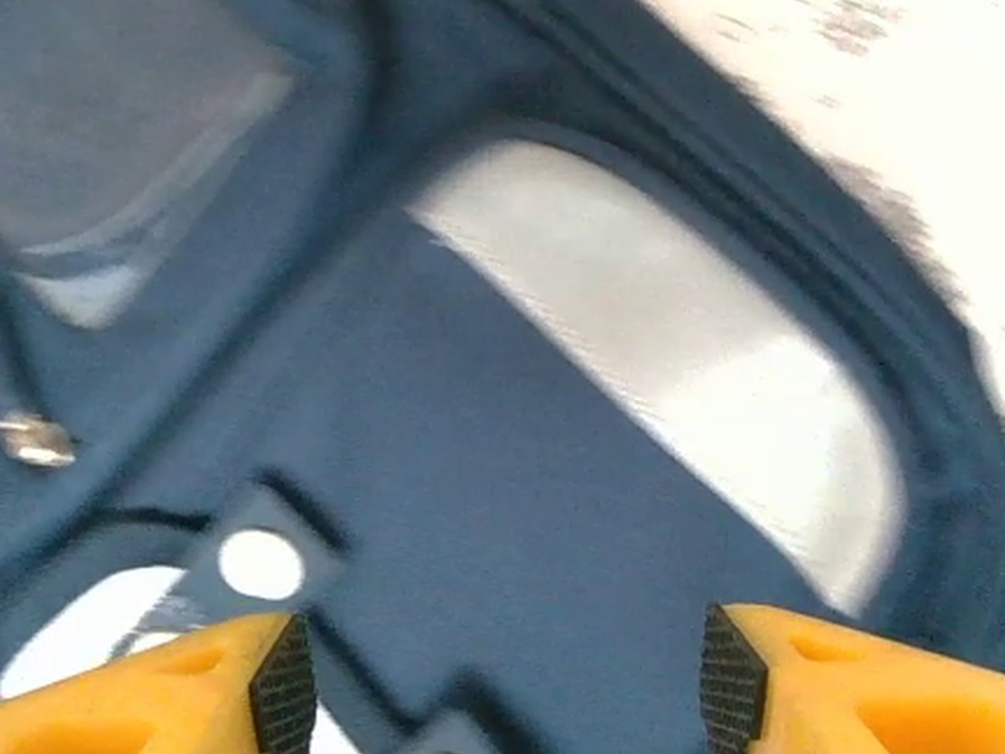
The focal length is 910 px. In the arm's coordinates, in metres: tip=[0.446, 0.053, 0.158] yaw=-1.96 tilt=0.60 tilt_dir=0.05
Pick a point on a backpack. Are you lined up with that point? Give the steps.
Backpack: at (247, 226)
Going straight down, the gripper lands at: (620, 535)
Offset right in the image ≈ -0.076 m
Offset up in the image ≈ 0.063 m
Image right, in the arm's axes = (cos(yaw), sin(yaw)) = (cos(-1.96), sin(-1.96)) = (-0.379, -0.925)
Image up, in the arm's axes = (-sin(yaw), cos(yaw)) = (0.925, -0.379)
Move = offset right × image right + offset up × image up = -0.076 × (-0.379, -0.925) + 0.063 × (0.925, -0.379) = (0.087, 0.046) m
Goal = tip + move = (0.446, 0.053) + (0.087, 0.046) = (0.533, 0.099) m
Distance to move = √(0.087² + 0.046²) = 0.098 m
Lined up (within 0.02 m)? 0.098 ≥ 0.02, so no
